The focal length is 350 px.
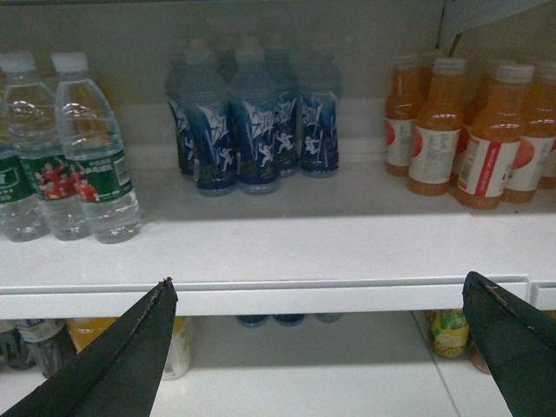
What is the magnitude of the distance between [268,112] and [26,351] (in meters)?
0.58

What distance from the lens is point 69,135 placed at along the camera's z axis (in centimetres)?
37.9

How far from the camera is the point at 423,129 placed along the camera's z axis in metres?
0.50

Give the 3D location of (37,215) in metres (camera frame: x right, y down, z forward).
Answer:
(-0.322, -0.003, 0.451)

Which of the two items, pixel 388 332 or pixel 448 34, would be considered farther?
pixel 388 332

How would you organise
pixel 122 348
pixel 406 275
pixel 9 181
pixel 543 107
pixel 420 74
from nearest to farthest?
pixel 122 348, pixel 406 275, pixel 9 181, pixel 543 107, pixel 420 74

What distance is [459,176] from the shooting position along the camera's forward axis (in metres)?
0.52

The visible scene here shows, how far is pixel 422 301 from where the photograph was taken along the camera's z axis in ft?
1.24

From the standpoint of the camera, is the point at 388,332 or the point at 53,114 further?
the point at 388,332

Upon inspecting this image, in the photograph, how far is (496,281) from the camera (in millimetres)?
373

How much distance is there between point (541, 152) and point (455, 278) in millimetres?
255

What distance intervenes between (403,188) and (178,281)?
37.7 centimetres

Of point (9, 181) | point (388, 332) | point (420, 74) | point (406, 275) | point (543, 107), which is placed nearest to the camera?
point (406, 275)

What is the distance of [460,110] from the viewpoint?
48.6cm

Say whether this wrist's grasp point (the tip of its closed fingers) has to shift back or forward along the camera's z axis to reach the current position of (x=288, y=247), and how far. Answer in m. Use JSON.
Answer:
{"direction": "forward", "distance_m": 0.328}

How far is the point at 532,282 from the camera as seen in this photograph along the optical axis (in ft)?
1.23

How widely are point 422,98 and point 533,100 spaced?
0.466 ft

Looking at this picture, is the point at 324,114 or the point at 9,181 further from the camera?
the point at 324,114

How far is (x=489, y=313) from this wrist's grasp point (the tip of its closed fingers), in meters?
0.05

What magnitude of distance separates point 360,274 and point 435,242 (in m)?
0.12

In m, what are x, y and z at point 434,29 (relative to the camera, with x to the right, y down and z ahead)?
(0.238, -0.300, 0.548)

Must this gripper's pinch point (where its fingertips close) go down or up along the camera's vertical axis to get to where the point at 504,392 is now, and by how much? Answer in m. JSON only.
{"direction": "down", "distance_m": 0.022}

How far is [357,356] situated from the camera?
0.63 metres

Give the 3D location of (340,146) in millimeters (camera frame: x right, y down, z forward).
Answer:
(101, -131, 638)

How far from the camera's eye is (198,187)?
0.55 meters

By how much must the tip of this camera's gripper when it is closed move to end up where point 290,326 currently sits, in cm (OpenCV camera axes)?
(0.2, 19.5, 59.6)

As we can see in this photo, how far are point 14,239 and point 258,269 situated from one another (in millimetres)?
331
